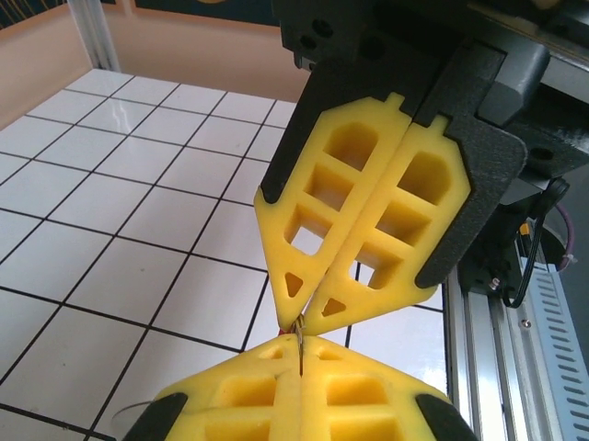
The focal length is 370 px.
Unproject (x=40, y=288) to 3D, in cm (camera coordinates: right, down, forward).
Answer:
(-27.5, 7.3, 39.4)

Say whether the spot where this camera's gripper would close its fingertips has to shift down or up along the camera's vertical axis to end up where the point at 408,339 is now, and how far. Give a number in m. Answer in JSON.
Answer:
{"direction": "down", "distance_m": 0.087}

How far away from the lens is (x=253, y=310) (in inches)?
15.36

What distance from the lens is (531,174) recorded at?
0.392 ft

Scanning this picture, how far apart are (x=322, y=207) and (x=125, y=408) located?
12.57 inches

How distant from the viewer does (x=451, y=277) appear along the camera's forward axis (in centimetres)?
42.9

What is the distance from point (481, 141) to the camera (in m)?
0.083

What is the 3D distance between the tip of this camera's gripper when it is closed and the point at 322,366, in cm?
2.1

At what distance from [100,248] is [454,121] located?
1.466 feet

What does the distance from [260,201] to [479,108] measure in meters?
0.057

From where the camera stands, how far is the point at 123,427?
0.307 m

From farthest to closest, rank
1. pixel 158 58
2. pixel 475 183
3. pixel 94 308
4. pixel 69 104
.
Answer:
pixel 158 58
pixel 69 104
pixel 94 308
pixel 475 183

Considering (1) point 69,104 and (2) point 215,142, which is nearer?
(2) point 215,142

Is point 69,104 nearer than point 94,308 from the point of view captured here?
No

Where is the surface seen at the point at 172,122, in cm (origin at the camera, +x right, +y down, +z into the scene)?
(-20.9, -17.4, 63.1)

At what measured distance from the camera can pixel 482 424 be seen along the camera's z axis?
323mm

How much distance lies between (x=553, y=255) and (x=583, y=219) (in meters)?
0.106

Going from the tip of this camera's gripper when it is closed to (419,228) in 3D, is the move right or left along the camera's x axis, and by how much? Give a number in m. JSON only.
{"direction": "right", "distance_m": 0.031}

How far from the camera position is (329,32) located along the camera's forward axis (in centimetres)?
10.4

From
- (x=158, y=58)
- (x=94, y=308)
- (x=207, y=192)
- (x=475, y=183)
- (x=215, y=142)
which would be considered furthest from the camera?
(x=158, y=58)

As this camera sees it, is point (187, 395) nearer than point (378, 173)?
Yes

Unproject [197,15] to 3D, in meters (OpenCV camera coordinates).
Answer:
(-0.183, -0.399, 0.694)

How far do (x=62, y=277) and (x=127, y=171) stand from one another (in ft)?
0.623

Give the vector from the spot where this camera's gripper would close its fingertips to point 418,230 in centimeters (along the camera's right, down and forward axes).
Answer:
(3.1, -3.2, 0.0)

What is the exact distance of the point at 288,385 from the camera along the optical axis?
67 mm

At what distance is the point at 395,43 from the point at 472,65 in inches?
0.72

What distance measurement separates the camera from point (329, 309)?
9.8cm
